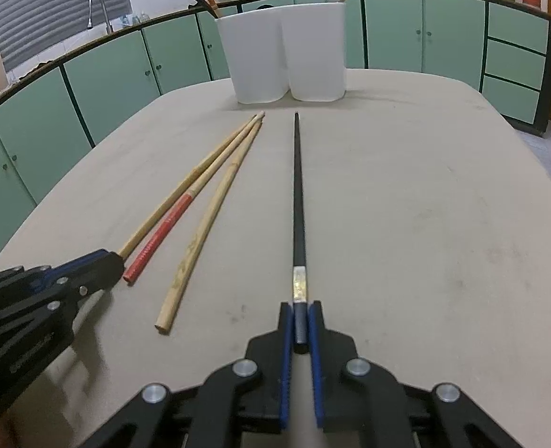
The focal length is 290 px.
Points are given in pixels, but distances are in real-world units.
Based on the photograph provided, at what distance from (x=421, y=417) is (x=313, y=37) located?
339mm

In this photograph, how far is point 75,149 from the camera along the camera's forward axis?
1.222 m

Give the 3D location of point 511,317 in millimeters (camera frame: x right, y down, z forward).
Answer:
(113, 44, 100)

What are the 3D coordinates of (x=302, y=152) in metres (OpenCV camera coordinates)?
(0.022, -0.060, 0.239)

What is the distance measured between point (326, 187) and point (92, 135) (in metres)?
1.553

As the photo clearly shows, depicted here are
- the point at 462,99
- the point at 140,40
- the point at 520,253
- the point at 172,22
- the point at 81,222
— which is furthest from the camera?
the point at 172,22

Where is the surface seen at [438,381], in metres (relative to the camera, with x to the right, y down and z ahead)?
(0.064, 0.063, 0.091)

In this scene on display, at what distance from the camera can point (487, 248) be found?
13.3 cm

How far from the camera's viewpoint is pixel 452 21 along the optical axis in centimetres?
109.6

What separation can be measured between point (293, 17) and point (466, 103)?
23.9 centimetres

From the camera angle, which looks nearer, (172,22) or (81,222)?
(81,222)

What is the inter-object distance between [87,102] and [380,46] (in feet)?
5.571

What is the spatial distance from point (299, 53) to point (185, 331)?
0.307 meters

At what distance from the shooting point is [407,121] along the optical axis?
26.2 cm

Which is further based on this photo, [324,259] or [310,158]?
[310,158]

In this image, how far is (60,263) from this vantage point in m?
0.191

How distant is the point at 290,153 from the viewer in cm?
24.0

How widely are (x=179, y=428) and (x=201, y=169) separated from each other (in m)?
0.210

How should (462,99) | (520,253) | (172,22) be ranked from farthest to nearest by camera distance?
1. (172,22)
2. (462,99)
3. (520,253)

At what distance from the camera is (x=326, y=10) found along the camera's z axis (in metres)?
0.246

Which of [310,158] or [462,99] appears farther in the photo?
[462,99]

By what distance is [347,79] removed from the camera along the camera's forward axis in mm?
392

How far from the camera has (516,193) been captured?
0.161 meters
